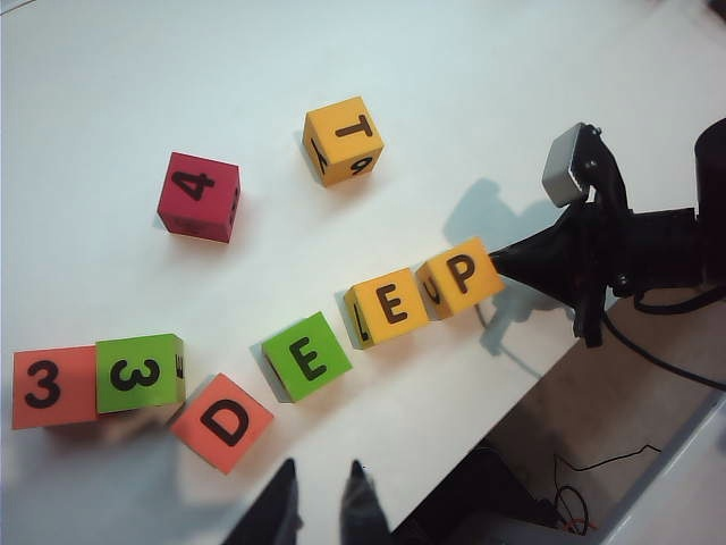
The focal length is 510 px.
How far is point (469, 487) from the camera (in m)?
1.050
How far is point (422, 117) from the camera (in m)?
0.512
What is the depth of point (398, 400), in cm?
44.2
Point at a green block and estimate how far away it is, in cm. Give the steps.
Location: (306, 357)
Endpoints: (277, 374), (336, 339)
Size in the image = √((336 − 277)² + (374 − 339)²) = 69 px
True size ≈ 5.1 cm
Depth = focal length × true size ÷ size in the image = 510 × 5.1 ÷ 69 = 37.7 cm
